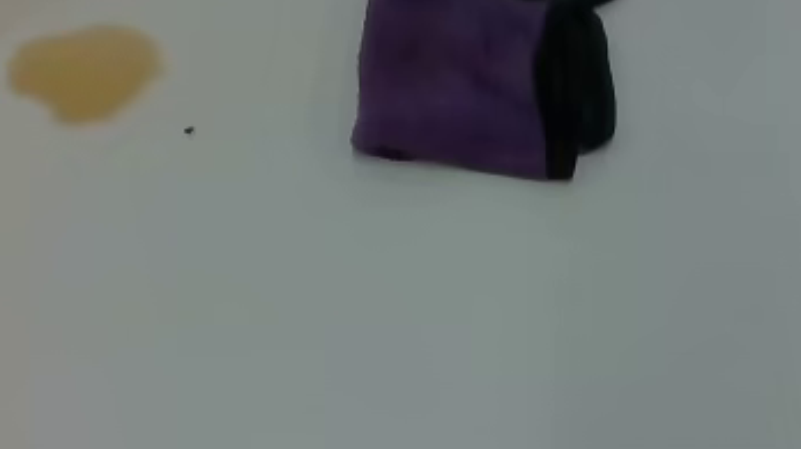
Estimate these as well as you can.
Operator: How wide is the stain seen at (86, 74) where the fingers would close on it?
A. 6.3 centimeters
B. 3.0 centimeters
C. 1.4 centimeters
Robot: A
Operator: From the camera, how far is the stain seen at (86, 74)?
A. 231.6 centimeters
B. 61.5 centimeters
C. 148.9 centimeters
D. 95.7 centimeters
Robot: B
